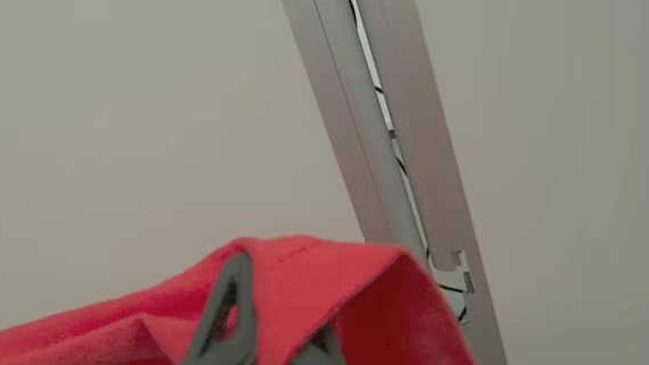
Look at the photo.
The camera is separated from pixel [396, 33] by 35.1cm.
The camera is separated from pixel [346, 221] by 39.1cm.
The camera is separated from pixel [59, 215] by 43.2cm.
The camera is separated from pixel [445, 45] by 34.8cm.
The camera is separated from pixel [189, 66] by 37.4cm.
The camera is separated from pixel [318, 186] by 38.6cm.
